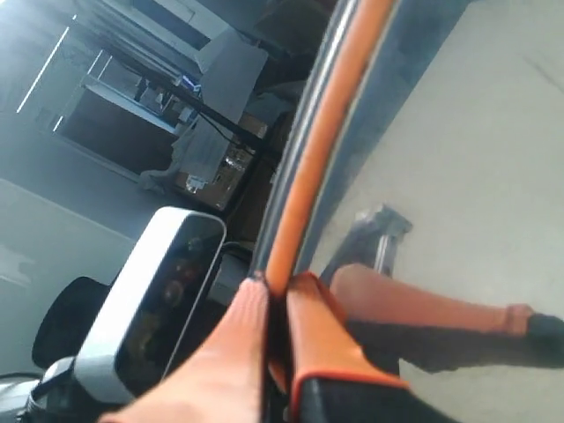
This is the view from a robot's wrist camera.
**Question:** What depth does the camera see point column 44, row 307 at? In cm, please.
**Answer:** I'd say 154.4 cm.

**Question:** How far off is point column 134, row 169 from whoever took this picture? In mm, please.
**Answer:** Maybe 2603 mm.

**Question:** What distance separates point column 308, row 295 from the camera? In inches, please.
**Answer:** It's about 4.1 in away.

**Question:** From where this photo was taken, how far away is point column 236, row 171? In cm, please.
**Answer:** Approximately 192.5 cm.

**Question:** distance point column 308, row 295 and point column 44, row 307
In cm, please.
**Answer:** Best guess: 170.9 cm.

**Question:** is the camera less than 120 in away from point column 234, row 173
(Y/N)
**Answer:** Y.

